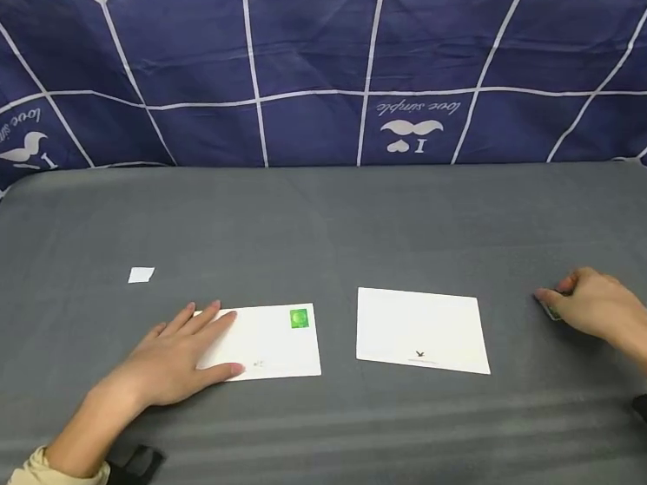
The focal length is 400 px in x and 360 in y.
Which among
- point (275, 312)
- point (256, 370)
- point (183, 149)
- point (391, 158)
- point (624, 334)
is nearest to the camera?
point (624, 334)

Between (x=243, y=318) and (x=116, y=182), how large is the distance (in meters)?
0.338

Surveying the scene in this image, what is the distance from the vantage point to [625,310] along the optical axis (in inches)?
15.27

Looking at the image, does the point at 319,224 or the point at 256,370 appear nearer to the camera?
the point at 256,370

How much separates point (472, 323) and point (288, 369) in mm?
222

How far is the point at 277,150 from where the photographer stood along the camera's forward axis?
0.624m

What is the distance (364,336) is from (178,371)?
205 millimetres

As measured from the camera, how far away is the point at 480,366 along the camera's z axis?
1.468 ft

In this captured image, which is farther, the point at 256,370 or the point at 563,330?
the point at 563,330

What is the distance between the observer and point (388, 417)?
1.340 ft

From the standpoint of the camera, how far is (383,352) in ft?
1.481

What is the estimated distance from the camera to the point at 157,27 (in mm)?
431

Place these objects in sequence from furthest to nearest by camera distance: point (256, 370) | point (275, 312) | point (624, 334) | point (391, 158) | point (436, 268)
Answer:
point (391, 158) → point (436, 268) → point (275, 312) → point (256, 370) → point (624, 334)

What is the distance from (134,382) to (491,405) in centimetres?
34.5

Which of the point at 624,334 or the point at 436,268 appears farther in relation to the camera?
the point at 436,268

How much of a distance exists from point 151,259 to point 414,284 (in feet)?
1.119

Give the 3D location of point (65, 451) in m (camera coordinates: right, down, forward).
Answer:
(-0.195, 0.176, 0.293)

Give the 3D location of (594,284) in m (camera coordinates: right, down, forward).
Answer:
(0.272, 0.047, 0.429)

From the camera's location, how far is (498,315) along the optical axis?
1.608ft

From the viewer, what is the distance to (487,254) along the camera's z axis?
0.552m

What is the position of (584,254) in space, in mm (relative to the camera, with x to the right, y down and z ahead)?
(349, 16, 568)

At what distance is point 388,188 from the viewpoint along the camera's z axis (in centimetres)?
62.6

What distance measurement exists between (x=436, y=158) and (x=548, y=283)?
0.861ft
